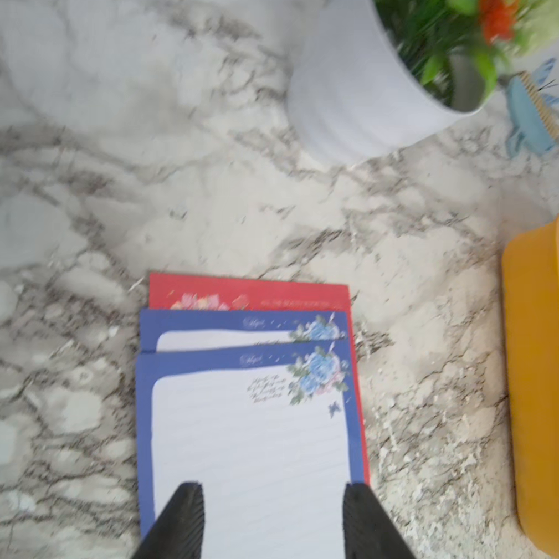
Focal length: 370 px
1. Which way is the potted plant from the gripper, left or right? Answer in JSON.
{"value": "right"}
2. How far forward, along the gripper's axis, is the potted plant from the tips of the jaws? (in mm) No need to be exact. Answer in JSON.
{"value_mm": 183}
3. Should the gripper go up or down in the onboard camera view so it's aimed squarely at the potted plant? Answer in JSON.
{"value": "up"}
